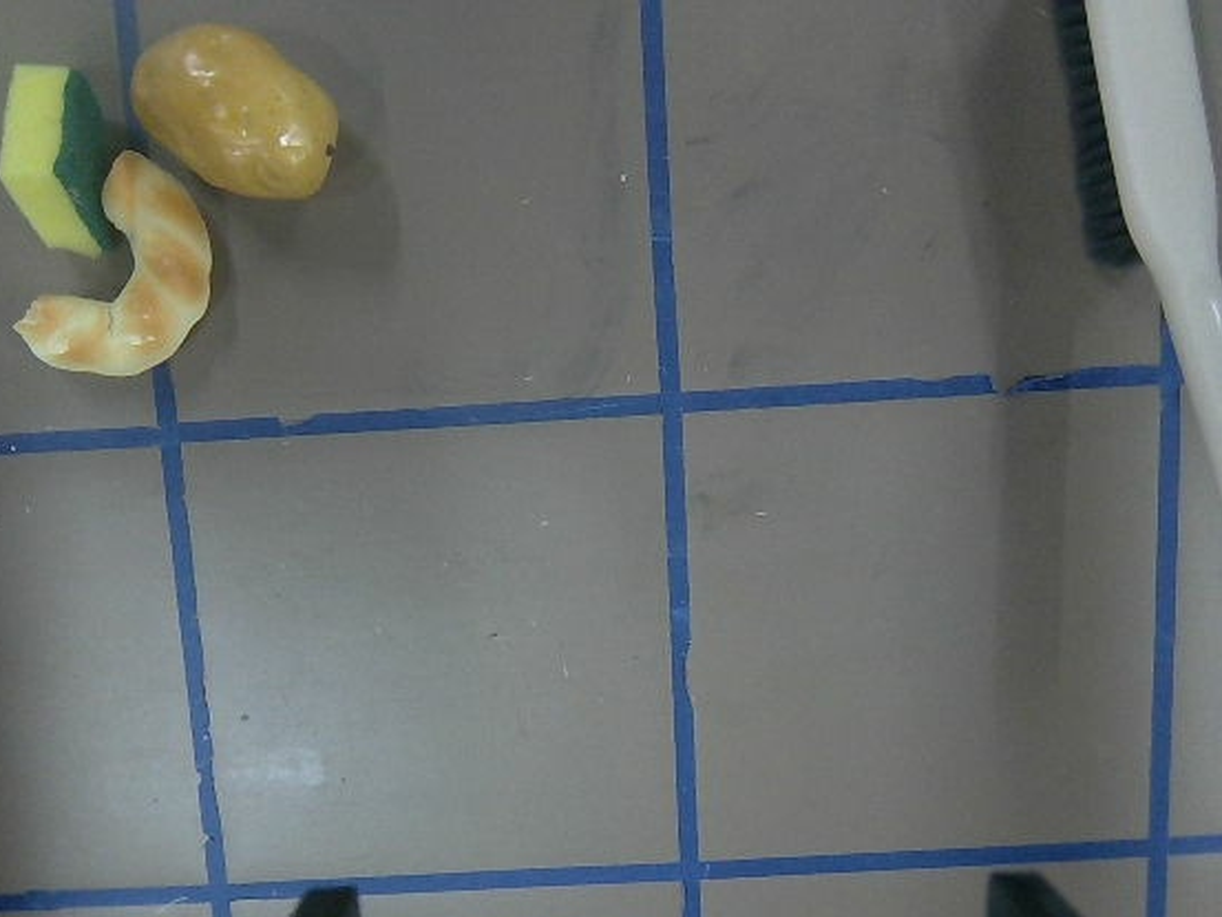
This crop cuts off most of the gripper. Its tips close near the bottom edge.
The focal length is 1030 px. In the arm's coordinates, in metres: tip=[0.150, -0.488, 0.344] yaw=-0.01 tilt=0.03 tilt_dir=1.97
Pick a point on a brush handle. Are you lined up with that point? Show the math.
Brush handle: pixel (1143, 43)
Spot straight below the gripper: (629, 596)
Offset right in the picture ≈ 0.213 m
Offset up in the picture ≈ 0.233 m
Picture right, in the arm's axes = (cos(yaw), sin(yaw)) = (cos(-0.01), sin(-0.01)) = (1.000, -0.010)
Picture up, in the arm's axes = (-sin(yaw), cos(yaw)) = (0.010, 1.000)
Move = offset right × picture right + offset up × picture up = 0.213 × (1.000, -0.010) + 0.233 × (0.010, 1.000) = (0.215, 0.231) m
New position = tip + move = (0.150, -0.488) + (0.215, 0.231) = (0.365, -0.257) m
Length of the move = √(0.215² + 0.231²) = 0.316 m
Lined up (within 0.02 m)? 0.316 ≥ 0.02, so no
